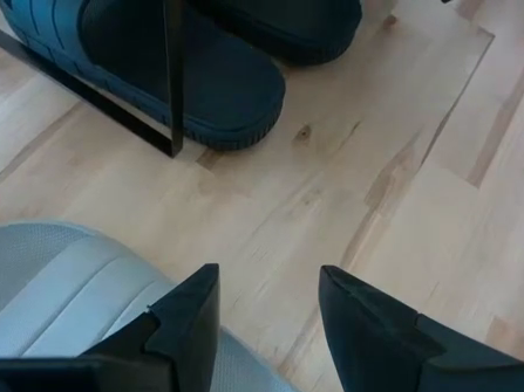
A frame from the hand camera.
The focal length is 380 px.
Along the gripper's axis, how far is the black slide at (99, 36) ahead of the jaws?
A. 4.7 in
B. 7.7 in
B

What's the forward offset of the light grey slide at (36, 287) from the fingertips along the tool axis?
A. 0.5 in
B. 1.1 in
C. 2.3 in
C

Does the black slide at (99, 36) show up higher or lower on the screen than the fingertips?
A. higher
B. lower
A

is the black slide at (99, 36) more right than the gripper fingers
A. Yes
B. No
B

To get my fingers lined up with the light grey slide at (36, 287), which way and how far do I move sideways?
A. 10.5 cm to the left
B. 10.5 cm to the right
A

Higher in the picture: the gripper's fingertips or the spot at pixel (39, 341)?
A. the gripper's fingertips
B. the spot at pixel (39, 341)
A

